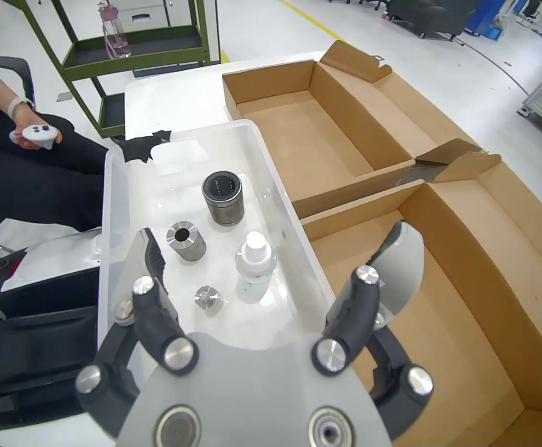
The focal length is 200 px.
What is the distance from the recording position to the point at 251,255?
16.0cm

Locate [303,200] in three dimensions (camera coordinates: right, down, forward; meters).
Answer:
(0.049, -0.020, 0.259)

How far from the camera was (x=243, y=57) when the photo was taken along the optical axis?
5.436 ft

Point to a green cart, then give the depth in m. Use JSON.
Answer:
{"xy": [126, 43], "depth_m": 0.887}

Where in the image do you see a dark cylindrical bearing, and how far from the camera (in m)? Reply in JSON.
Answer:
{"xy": [222, 198], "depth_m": 0.251}

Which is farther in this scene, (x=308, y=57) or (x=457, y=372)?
(x=308, y=57)

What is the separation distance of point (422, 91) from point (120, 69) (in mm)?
2047

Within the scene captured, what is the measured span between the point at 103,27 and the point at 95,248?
100.9cm

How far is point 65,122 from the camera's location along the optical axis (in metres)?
0.594

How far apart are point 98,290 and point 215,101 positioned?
1.926ft

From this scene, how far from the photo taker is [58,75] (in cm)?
154.2

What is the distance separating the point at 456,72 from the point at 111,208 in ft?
9.378

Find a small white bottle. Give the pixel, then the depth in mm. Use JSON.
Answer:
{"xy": [253, 266], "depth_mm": 170}

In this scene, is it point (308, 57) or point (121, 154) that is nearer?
point (121, 154)

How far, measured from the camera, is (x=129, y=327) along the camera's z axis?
8.0 centimetres

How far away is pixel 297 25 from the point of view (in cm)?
206.8

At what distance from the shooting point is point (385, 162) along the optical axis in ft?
1.100

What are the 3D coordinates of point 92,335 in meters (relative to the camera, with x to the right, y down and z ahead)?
(-0.445, 0.310, 0.492)

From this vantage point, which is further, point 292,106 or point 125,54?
point 125,54

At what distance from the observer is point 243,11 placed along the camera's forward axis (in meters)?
2.226

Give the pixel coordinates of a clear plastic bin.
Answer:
(267,161)
